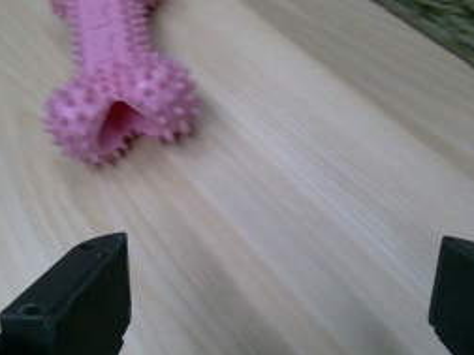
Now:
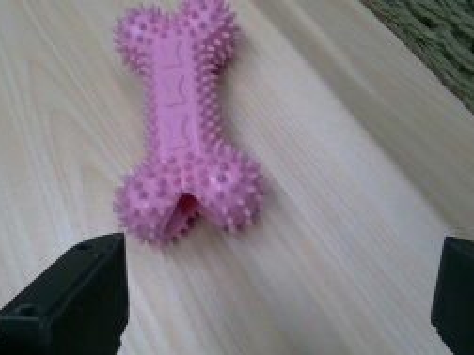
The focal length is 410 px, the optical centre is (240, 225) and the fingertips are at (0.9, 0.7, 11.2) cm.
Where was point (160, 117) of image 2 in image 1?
[86, 39]
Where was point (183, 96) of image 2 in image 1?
[108, 18]
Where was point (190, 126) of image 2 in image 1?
[117, 42]
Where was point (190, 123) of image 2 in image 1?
[116, 39]
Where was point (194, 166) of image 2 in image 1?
[121, 72]
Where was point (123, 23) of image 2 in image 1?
out of view
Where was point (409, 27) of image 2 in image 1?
out of view
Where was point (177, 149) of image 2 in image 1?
[104, 61]
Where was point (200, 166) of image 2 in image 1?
[127, 70]
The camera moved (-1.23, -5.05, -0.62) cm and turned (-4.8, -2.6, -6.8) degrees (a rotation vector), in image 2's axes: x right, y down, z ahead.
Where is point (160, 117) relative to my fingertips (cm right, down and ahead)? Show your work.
Same point in image 1: (86, 39)
Lens distortion: small
Corrected for the turn = (86, 39) rotated by (4.8, 2.6, 6.8) degrees = (126, -18)
Disparity in y = -18 - 117 = -135 px
Pixels from centre = -18 - 225 = -243 px
Depth = (focal length * move down - pixels from centre * move ahead) / disparity = (410 * (-5.05) - (-243) * (-0.62)) / (-135) = (-2070.5 - 150.66) / (-135) = -2221.16 / (-135) = 16.5 cm
Right of the camera = (x - centre x) * depth / focal length = (160 - 240) * 16.5 / 410 = -3.2 cm
Down from the camera = (y - centre y) * depth / focal length = (117 - 225) * 16.5 / 410 = -4.3 cm
From the fingertips = (right, down, depth) - fingertips = (-3.2, -4.3, 16.5) - (0.9, 0.7, 11.2) = (-4.1, -5.0, 5.3) cm
Between the fingers? no
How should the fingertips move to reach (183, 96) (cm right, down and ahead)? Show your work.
Same point in image 1: (108, 18)
Lens distortion: small
Corrected for the turn = (108, 18) rotated by (4.8, 2.6, 6.8) degrees = (151, -38)
Disparity in y = -38 - 96 = -134 px
Pixels from centre = -38 - 225 = -263 px
Depth = (focal length * move down - pixels from centre * move ahead) / disparity = (410 * (-5.05) - (-263) * (-0.62)) / (-134) = (-2070.5 - 163.06) / (-134) = -2233.56 / (-134) = 16.7 cm
Right of the camera = (x - centre x) * depth / focal length = (183 - 240) * 16.7 / 410 = -2.3 cm
Down from the camera = (y - centre y) * depth / focal length = (96 - 225) * 16.7 / 410 = -5.3 cm
From the fingertips = (right, down, depth) - fingertips = (-2.3, -5.3, 16.7) - (0.9, 0.7, 11.2) = (-3.2, -6.0, 5.5) cm
Between the fingers? no
